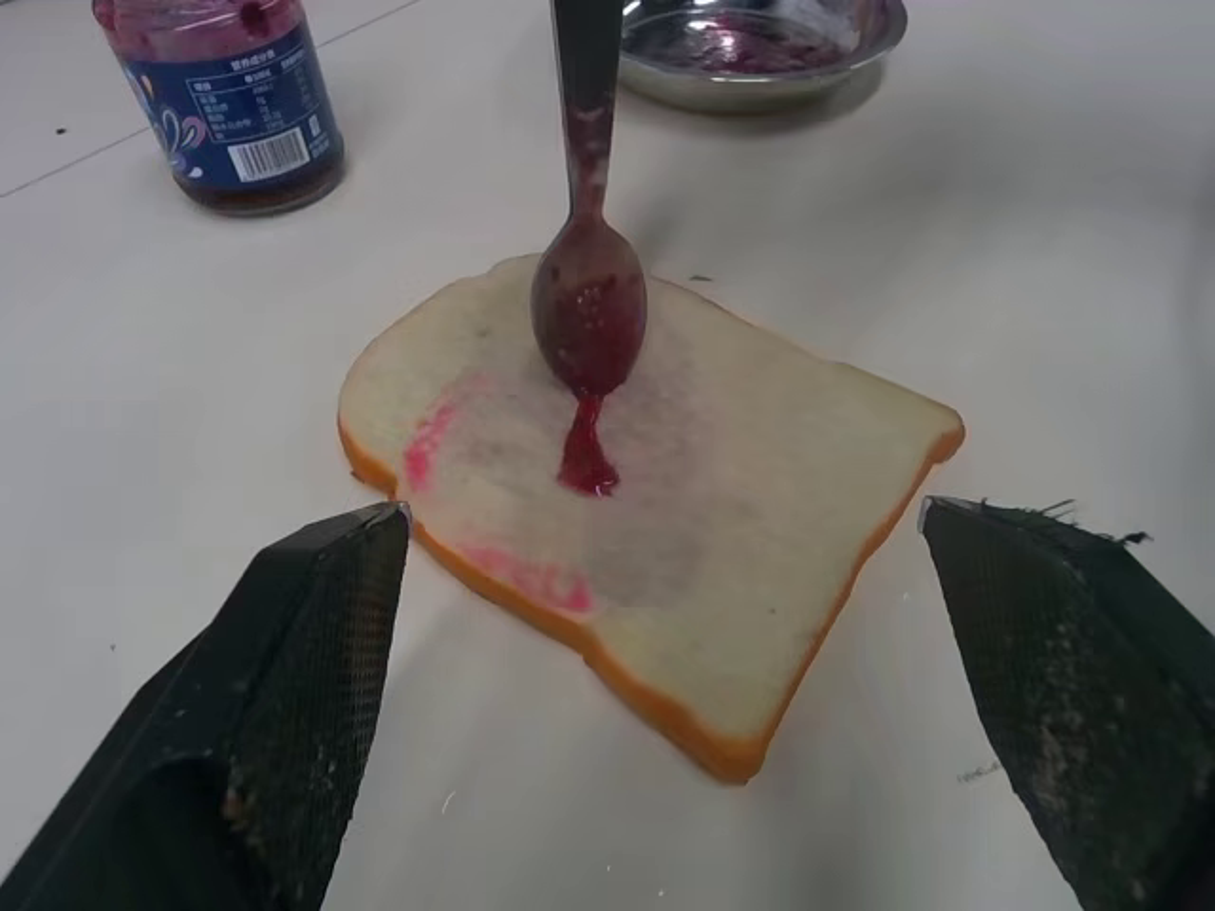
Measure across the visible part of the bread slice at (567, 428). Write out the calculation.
Actual size ≈ 12.7 cm
Endpoints: (395, 323), (845, 600)
Size in the image = √((845 − 395)² + (600 − 323)²) = 528 px
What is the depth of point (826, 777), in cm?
13.9
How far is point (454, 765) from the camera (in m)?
0.140
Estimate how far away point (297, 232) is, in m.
0.243
